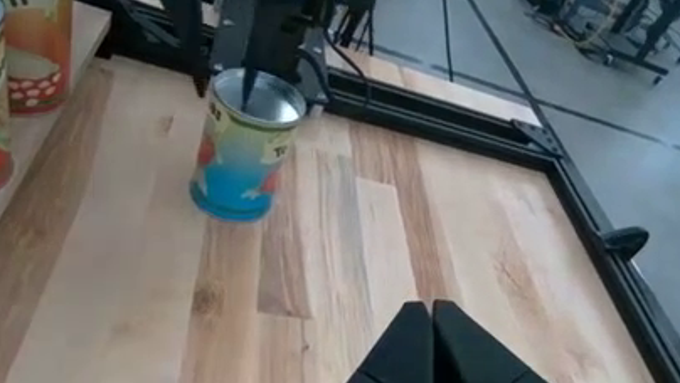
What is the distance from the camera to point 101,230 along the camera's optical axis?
0.385 m

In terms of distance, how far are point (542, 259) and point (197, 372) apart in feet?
1.189

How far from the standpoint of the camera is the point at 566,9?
4565 mm

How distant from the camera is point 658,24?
431.9cm

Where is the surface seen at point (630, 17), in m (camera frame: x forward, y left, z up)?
(4.363, -2.350, 1.405)

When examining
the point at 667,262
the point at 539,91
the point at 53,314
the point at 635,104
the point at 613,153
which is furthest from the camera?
the point at 635,104

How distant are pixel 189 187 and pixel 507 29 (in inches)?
163.00

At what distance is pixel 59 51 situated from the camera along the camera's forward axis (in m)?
0.373

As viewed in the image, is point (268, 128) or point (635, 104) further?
point (635, 104)

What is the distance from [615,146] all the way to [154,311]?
10.822 ft

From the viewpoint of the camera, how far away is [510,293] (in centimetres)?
47.9

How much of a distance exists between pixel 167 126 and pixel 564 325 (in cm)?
39.8

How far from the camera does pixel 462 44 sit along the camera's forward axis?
3.570m

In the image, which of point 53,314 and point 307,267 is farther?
point 307,267

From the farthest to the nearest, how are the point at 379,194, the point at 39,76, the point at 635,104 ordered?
the point at 635,104
the point at 379,194
the point at 39,76

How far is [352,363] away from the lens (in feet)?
1.200

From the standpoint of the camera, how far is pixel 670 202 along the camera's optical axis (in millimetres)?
2832

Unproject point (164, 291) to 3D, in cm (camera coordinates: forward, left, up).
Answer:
(36.2, 11.6, -6.7)

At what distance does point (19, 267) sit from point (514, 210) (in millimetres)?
463

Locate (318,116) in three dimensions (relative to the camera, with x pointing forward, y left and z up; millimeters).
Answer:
(602, 22, 80)

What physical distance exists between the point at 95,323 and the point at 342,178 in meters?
0.266

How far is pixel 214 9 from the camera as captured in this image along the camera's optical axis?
0.690m
